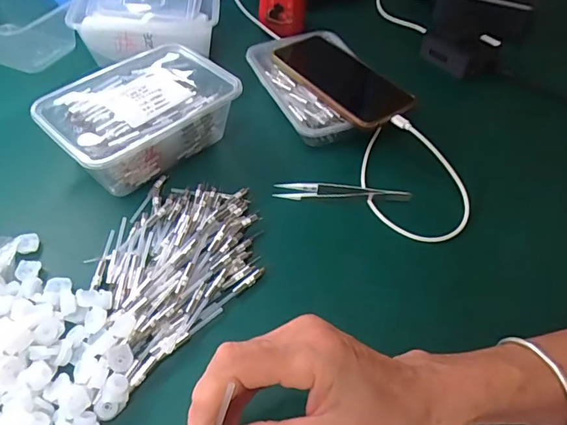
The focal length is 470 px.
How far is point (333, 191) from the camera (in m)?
0.434
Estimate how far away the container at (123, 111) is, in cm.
45.9
